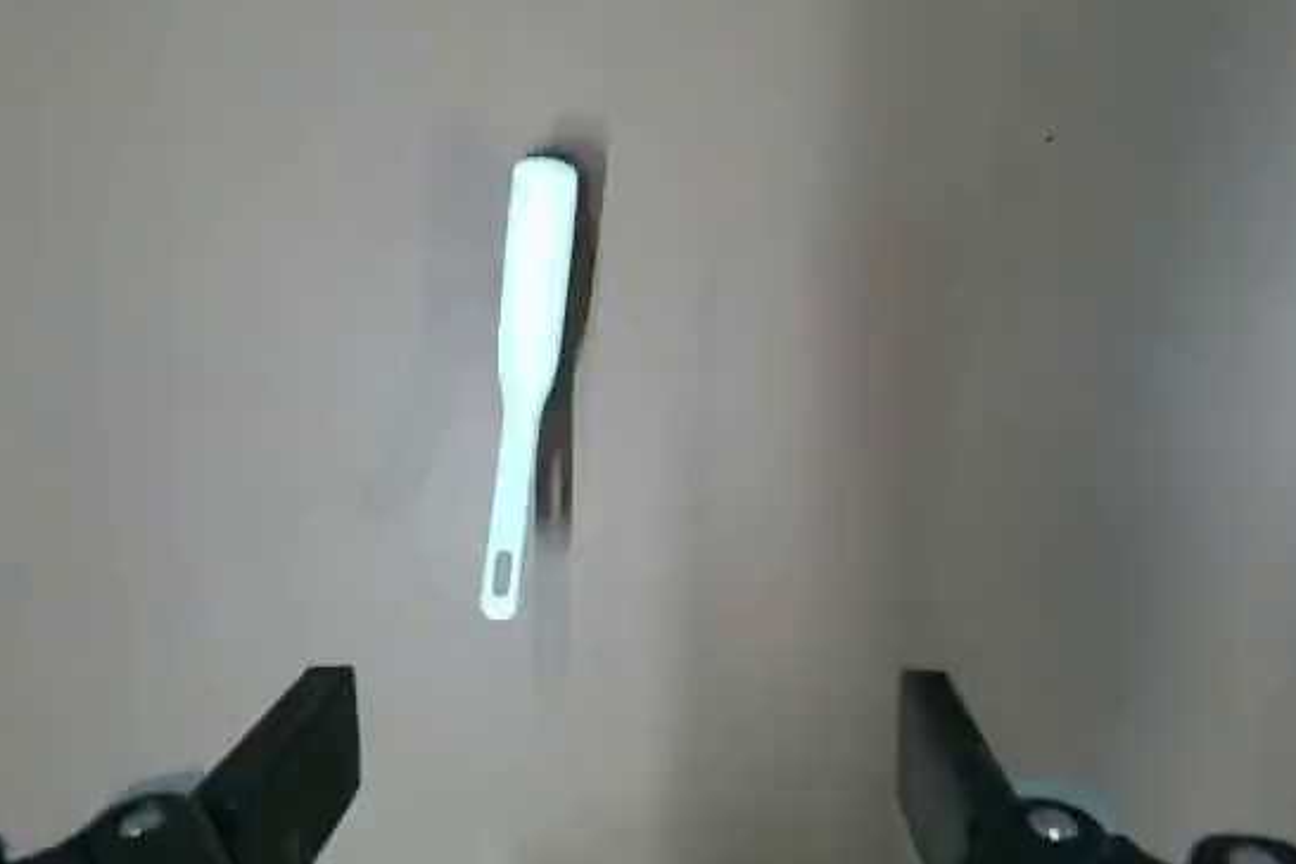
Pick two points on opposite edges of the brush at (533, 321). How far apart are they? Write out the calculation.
Physical size: about 27.9 cm
Opposite edges: (509, 619), (547, 155)
Size in pixels = sqrt((547 - 509)^2 + (619 - 155)^2) = 466 px
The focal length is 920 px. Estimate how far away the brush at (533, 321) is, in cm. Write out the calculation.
Depth = focal length * physical size / size in pixels = 920 * 27.9 / 466 = 55.1 cm
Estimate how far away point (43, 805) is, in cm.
67.5
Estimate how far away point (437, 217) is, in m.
0.60
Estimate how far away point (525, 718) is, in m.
0.66
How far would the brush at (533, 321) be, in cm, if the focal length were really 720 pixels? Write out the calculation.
Depth = focal length * physical size / size in pixels = 720 * 27.9 / 466 = 43.1 cm
